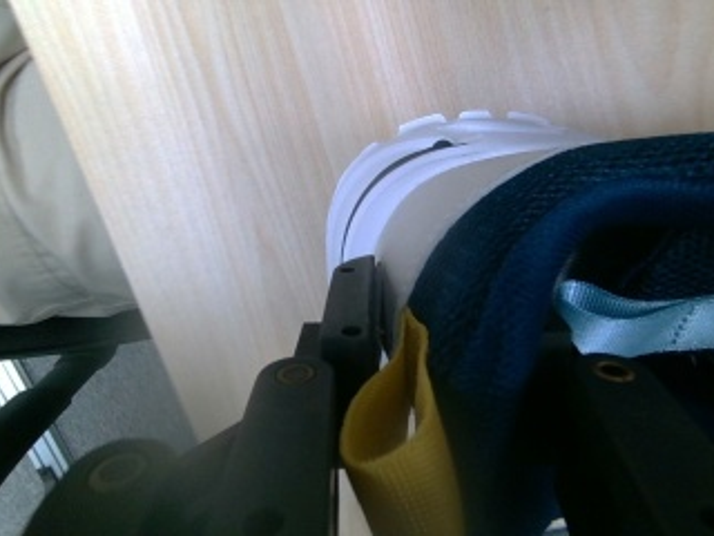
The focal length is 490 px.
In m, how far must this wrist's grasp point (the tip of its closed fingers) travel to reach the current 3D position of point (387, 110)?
0.11

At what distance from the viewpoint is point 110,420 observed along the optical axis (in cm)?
109.7

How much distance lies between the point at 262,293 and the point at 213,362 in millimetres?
45

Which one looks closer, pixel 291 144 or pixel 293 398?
pixel 293 398

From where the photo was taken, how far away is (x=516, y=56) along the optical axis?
0.599 feet

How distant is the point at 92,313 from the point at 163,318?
0.639 feet

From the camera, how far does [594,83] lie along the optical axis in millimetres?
180

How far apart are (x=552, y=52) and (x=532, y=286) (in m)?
0.14

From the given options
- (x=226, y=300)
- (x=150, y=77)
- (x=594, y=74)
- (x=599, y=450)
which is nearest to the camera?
(x=599, y=450)

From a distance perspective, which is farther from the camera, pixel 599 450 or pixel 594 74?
pixel 594 74

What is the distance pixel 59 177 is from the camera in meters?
0.30

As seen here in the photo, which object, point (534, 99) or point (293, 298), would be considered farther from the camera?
point (293, 298)

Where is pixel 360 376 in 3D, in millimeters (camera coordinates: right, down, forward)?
(1, 18, 82)

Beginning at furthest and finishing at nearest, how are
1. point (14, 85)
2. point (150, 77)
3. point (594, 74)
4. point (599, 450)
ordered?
1. point (14, 85)
2. point (150, 77)
3. point (594, 74)
4. point (599, 450)

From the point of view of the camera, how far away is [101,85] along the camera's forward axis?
20.9 cm

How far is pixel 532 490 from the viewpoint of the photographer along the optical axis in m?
0.08

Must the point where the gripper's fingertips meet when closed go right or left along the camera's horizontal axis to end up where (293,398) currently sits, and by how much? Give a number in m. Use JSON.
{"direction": "left", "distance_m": 0.023}

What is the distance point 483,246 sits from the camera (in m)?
0.08

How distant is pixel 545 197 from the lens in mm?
82

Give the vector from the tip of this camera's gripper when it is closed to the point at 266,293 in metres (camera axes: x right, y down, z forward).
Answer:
(-0.055, 0.005, 0.113)

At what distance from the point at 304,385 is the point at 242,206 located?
15.5 centimetres

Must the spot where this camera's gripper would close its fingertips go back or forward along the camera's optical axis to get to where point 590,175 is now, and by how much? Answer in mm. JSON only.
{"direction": "back", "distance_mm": 30}

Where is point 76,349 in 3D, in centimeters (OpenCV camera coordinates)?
(-24.9, 7.3, 44.3)

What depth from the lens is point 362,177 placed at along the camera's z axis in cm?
18.6

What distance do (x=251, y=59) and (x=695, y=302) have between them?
0.18 meters

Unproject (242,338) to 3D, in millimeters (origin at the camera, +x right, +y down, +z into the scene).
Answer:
(-54, 33, 233)

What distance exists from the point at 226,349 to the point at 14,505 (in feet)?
3.98
